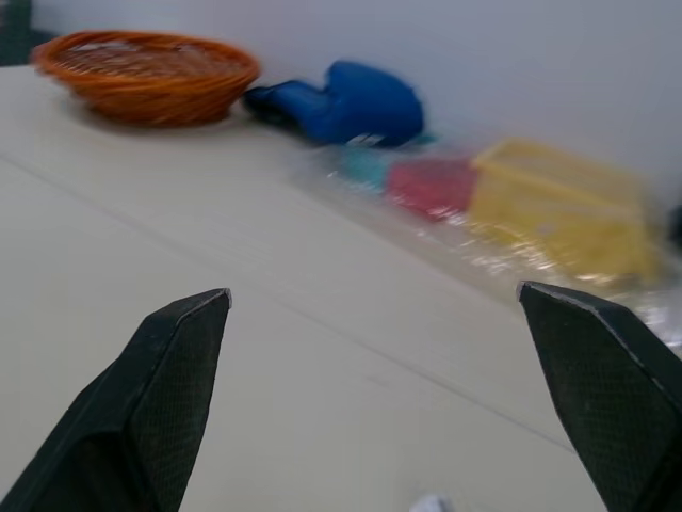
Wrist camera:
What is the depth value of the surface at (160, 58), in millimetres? The depth is 673 millimetres.
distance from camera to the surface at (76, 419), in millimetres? That's 58 millimetres.
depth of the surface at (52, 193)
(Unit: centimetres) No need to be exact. It's 38 centimetres away.
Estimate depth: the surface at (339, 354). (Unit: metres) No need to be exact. I'd estimate 0.28 metres.
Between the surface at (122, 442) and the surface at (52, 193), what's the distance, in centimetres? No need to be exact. Roughly 41 centimetres in a straight line.
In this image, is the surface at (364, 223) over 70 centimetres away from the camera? No
